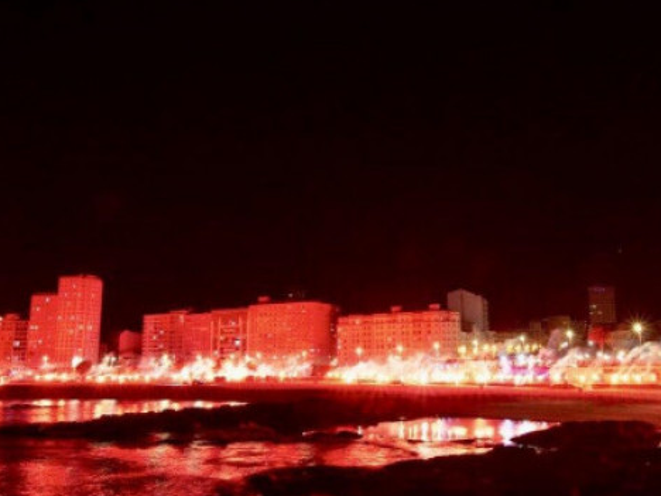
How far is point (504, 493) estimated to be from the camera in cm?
1567

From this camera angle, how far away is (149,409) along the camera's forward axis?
5866cm

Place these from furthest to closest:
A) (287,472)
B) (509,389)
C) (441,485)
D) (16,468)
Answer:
1. (509,389)
2. (16,468)
3. (287,472)
4. (441,485)

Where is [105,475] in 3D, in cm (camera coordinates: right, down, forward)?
(-715, 730, 2320)

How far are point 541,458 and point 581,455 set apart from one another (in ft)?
4.04

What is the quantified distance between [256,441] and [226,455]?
16.5 feet

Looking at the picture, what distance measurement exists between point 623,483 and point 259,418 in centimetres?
3057

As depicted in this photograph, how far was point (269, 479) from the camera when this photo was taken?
18.8 meters

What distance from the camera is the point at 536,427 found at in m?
31.9

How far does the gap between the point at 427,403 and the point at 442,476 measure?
101ft

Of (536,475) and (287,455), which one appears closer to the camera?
(536,475)

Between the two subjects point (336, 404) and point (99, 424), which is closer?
point (99, 424)

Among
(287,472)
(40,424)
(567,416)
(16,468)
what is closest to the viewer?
(287,472)

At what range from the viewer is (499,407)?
4210cm

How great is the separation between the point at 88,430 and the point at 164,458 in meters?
12.9

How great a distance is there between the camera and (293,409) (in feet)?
164

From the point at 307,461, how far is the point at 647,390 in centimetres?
2423

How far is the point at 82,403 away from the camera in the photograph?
231 ft

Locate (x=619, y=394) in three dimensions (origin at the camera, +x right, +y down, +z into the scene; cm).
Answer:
(1663, 847, 3885)

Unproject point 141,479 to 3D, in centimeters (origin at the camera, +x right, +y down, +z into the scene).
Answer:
(-575, 715, 2218)

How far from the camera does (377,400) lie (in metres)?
53.5

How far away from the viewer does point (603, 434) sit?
24210 mm

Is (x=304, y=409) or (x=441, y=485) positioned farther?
(x=304, y=409)
